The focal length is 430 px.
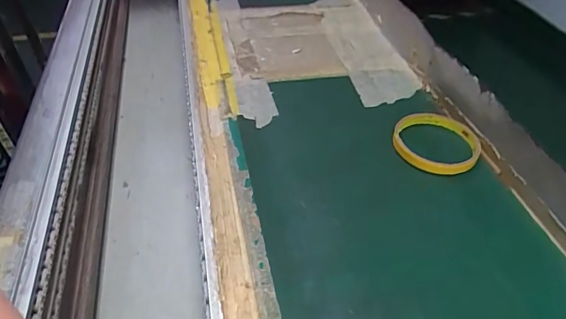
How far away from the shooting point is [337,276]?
0.324m

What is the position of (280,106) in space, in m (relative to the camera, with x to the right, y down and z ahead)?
(-0.003, -0.061, 0.493)

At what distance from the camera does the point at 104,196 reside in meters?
0.517

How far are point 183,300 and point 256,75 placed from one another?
280 mm

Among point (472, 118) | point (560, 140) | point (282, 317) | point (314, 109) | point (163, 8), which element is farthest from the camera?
point (560, 140)

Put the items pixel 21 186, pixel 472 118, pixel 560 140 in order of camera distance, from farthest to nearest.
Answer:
pixel 560 140 > pixel 472 118 > pixel 21 186

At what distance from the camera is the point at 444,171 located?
1.317 ft

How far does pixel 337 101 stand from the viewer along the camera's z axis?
0.503 metres

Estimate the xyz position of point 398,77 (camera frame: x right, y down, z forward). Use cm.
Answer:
(14.0, -9.9, 51.7)

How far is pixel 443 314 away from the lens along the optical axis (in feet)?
0.974

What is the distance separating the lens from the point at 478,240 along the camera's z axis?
33.3 cm

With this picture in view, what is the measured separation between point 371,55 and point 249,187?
11.10 inches

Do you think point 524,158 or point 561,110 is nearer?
point 524,158

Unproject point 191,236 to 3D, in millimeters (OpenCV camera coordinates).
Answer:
(-106, 89, 494)

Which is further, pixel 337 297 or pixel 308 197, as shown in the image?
pixel 308 197

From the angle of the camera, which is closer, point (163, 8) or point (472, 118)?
point (472, 118)

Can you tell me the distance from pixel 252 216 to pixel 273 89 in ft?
0.667

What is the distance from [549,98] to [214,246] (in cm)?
178.5

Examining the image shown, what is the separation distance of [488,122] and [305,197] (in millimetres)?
187

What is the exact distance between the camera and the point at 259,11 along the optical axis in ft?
2.302

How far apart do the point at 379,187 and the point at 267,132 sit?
0.465ft

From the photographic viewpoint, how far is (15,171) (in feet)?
1.294

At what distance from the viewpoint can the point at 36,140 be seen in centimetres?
43.5
